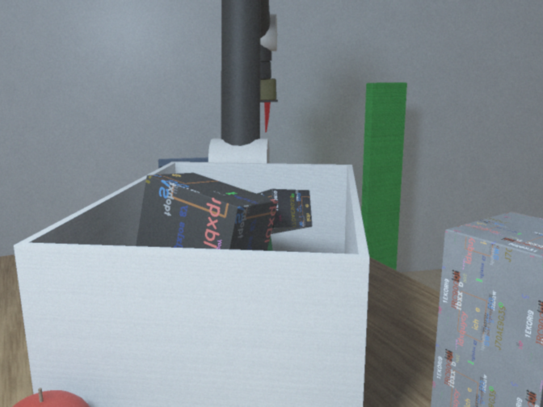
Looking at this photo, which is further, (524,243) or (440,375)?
(440,375)

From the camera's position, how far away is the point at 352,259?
1.155 feet

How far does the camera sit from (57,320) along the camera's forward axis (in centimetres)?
39.2

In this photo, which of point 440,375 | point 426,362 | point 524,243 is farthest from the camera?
point 426,362

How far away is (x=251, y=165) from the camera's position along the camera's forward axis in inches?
28.60

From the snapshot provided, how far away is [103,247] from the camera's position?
14.76 inches

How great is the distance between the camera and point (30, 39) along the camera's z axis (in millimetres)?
2491

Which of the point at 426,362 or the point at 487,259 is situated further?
the point at 426,362

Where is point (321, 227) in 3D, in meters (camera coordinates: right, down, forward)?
(0.072, 0.034, 0.736)

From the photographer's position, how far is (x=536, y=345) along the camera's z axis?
0.932ft

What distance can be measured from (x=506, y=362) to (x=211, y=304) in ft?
0.649

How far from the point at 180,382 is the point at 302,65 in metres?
2.545

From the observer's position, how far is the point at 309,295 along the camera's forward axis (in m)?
0.362

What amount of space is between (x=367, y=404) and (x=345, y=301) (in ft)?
0.523

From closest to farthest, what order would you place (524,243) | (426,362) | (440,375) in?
(524,243)
(440,375)
(426,362)

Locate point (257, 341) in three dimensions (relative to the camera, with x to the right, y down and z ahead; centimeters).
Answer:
(-1.0, 10.1, 37.6)

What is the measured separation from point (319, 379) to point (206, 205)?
0.170 metres

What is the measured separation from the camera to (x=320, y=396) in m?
0.381

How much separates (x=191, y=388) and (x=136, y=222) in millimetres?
257

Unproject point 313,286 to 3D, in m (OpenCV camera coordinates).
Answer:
(0.030, 0.058, 0.360)

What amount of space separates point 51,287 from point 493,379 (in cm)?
31.3

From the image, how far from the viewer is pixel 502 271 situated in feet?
0.969
